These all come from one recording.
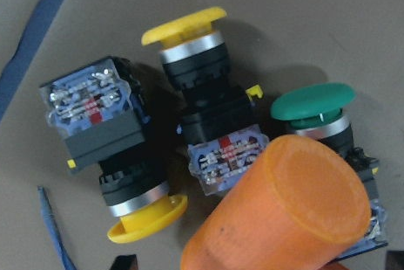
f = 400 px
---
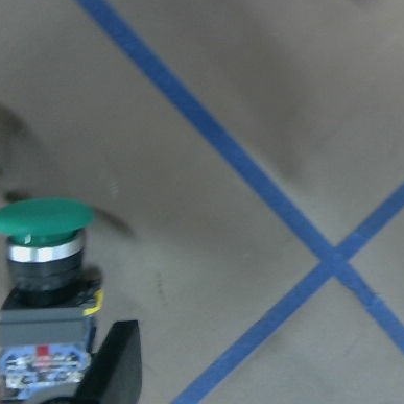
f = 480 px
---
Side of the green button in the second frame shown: left.
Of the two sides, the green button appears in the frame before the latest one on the right.
